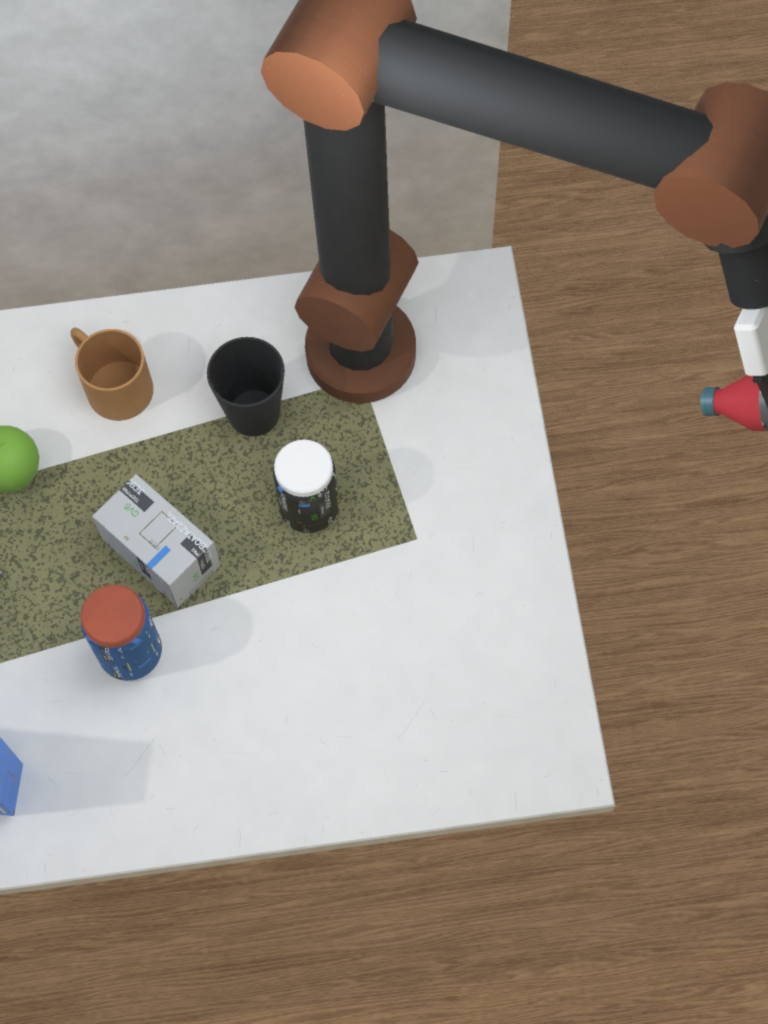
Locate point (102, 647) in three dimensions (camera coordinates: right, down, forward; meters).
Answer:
(-0.301, 0.145, 1.902)

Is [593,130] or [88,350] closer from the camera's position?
[593,130]

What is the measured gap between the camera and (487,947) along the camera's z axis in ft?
8.989

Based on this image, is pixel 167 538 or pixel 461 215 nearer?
pixel 167 538

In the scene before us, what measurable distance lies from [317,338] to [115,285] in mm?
467

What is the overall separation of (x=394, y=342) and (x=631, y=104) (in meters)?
0.594

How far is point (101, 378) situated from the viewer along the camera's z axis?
7.040 ft

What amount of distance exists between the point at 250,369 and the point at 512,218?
49.00 inches

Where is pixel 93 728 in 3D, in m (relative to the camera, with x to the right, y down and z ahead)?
(-0.324, 0.242, 1.988)

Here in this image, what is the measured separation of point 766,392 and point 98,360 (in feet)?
2.682

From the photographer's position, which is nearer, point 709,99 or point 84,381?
point 709,99

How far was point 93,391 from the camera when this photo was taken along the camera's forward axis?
2064mm

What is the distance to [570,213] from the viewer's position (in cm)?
322.3

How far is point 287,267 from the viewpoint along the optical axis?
8.169 ft

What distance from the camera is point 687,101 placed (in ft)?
10.856

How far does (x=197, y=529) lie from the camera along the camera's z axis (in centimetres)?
199.3

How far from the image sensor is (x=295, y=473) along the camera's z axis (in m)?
1.965
